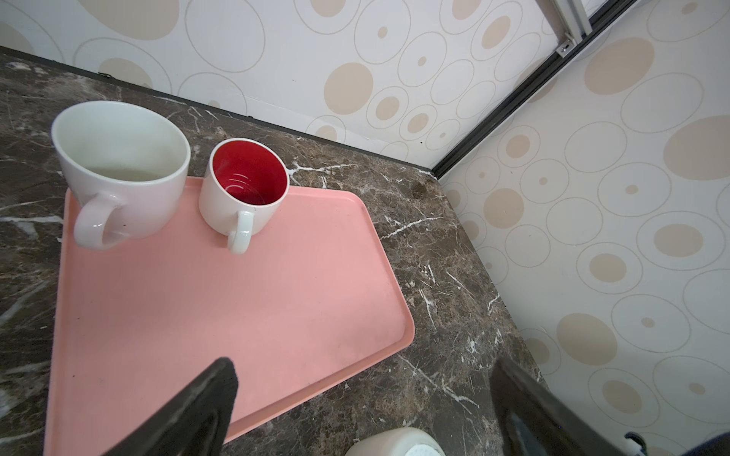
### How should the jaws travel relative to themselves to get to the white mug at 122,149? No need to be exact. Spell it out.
left eight inches, up two inches and forward seven inches

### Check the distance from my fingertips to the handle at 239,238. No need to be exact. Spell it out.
nine inches

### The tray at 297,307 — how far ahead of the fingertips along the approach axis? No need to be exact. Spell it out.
seven inches

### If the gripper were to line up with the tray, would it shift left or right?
left

